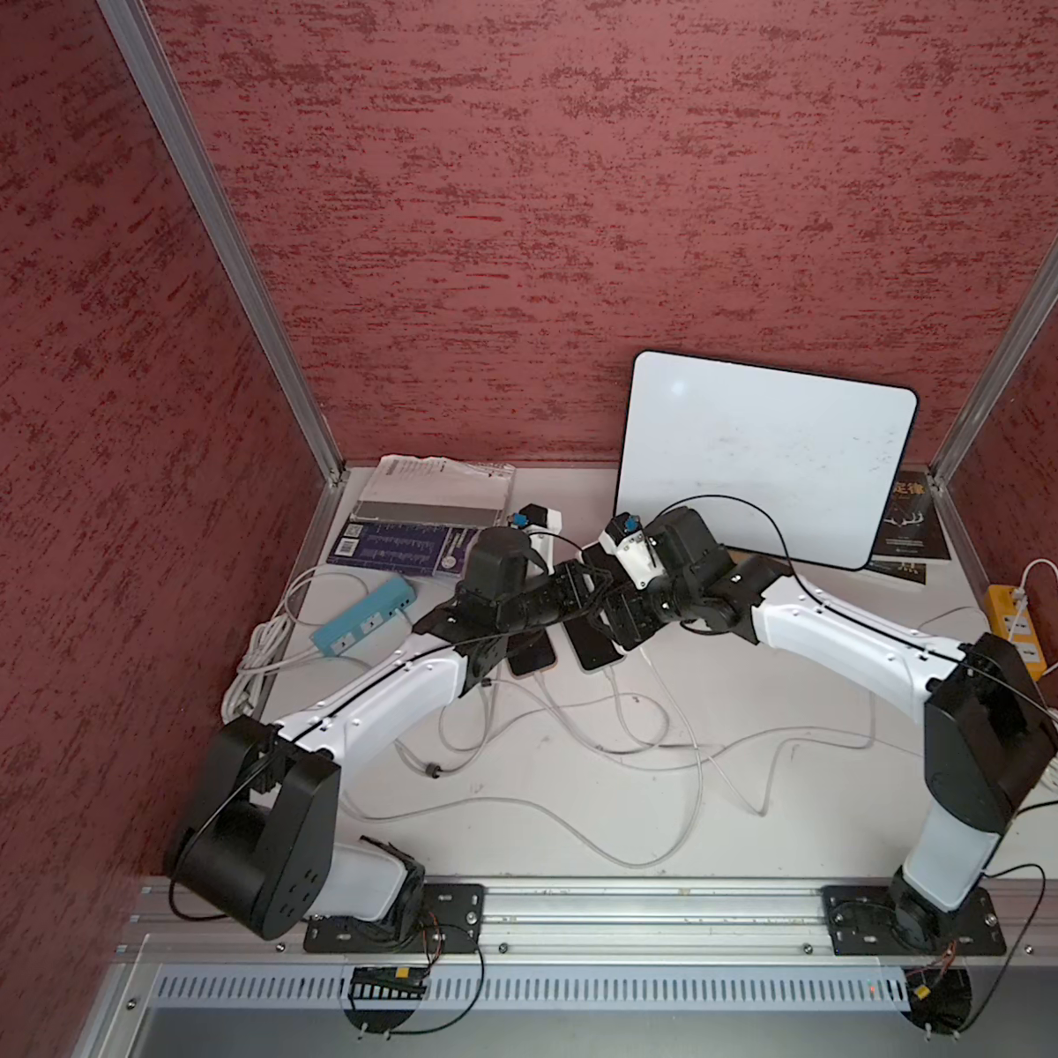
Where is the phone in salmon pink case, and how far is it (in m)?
(525, 660), 0.964 m
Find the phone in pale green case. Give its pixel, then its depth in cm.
(601, 650), 82.2 cm
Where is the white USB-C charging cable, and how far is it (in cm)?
(702, 782), 81.5 cm
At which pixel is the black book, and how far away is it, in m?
(910, 526), 1.118 m
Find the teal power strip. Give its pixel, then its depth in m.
(331, 639), 0.951 m
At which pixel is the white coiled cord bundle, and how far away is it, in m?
(271, 644), 0.990 m
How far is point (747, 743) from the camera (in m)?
0.896
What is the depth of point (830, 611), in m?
0.571
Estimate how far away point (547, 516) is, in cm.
79.7
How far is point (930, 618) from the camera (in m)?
1.022
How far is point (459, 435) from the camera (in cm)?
122.0
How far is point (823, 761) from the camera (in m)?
0.876
